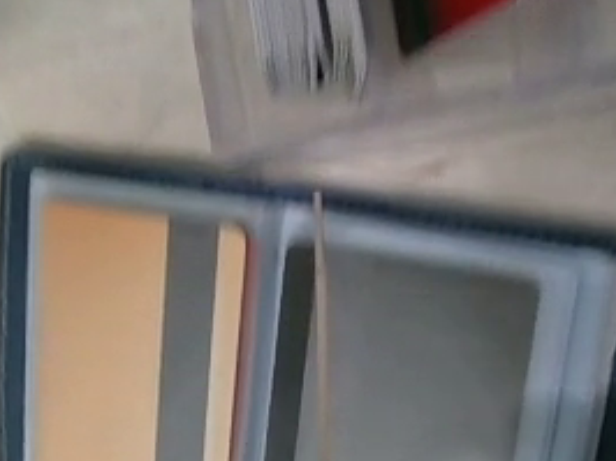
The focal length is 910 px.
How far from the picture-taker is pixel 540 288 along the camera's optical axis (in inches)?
7.18

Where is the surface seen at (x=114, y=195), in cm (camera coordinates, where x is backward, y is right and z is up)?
(-22.0, -4.6, 0.8)

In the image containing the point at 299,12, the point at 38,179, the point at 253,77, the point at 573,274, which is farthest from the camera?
the point at 38,179

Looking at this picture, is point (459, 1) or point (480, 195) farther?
point (480, 195)

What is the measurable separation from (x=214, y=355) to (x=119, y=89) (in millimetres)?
68

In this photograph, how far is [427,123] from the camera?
0.634 feet

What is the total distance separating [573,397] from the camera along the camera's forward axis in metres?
0.180

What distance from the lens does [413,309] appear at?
0.191 meters

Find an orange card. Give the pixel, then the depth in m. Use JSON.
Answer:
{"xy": [103, 376], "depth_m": 0.216}

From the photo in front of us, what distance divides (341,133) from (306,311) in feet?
0.130

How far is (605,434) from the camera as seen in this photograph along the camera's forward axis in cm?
17.8

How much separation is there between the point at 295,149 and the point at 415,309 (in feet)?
0.148

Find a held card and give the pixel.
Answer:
[318, 411]

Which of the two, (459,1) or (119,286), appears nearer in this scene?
(459,1)

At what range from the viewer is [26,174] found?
9.05 inches

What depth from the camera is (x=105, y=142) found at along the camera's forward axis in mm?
224

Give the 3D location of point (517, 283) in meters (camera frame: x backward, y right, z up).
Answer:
(-0.184, 0.042, -0.011)

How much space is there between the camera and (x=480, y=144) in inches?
7.46

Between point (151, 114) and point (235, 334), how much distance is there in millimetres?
56
